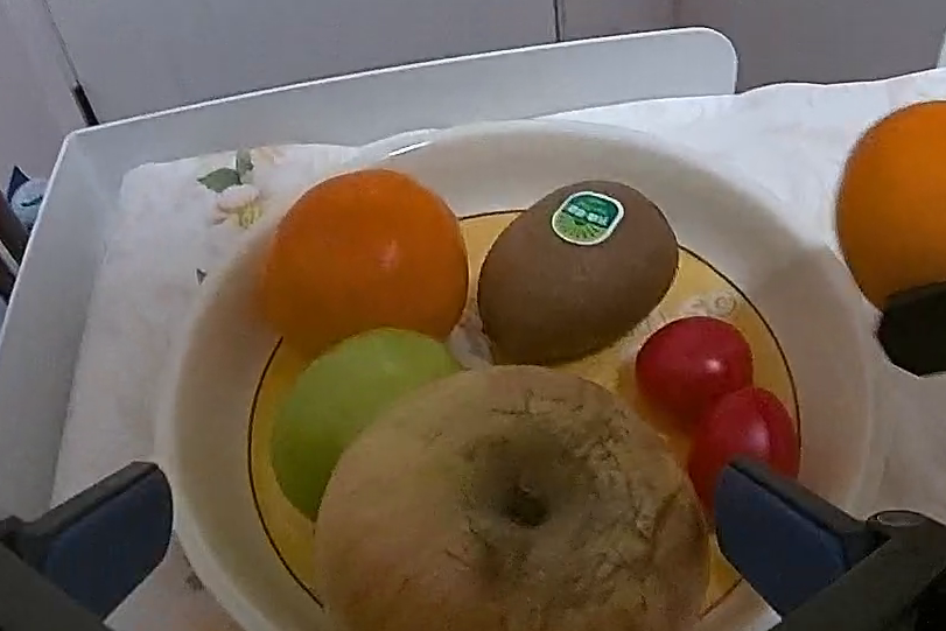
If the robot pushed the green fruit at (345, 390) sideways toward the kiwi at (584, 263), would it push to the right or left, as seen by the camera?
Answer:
Right
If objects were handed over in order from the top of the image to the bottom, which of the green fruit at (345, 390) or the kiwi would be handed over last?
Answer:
The green fruit
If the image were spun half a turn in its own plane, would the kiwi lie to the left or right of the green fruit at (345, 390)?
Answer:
Left
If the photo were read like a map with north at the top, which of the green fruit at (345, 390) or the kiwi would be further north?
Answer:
The kiwi
